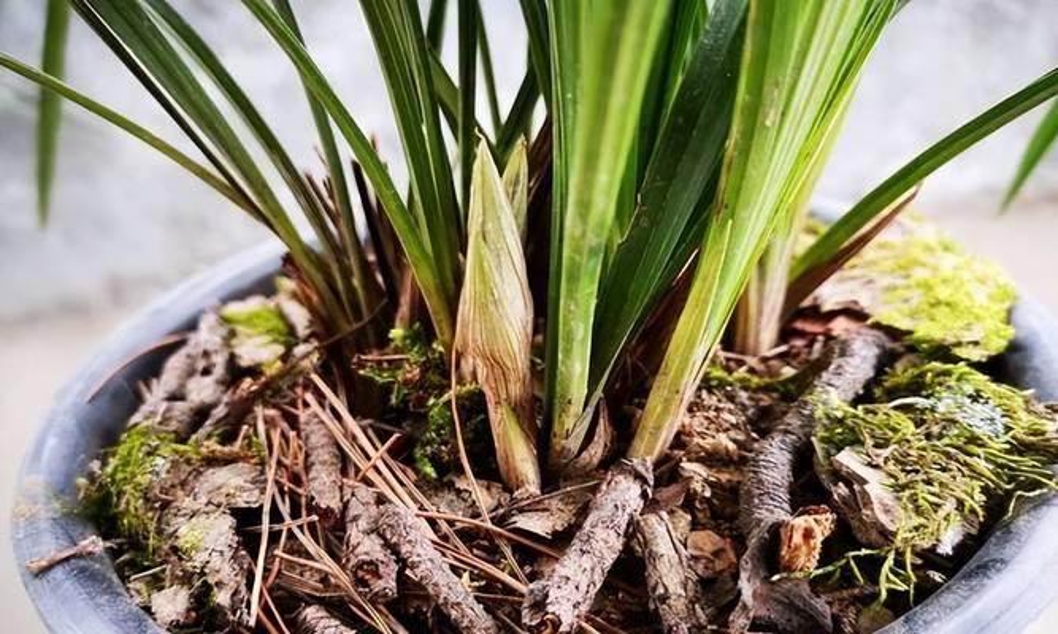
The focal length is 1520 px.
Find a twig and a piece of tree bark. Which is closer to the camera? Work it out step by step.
Twig: at (67, 555), depth ≈ 29.1 cm
Piece of tree bark: at (191, 381), depth ≈ 34.1 cm
Comparison: 29.1 < 34.1
Closer to the camera: twig
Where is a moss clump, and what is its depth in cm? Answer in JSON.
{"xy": [931, 294], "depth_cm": 33.8}
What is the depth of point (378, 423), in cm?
31.3
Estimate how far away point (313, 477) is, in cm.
30.1
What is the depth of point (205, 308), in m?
0.364
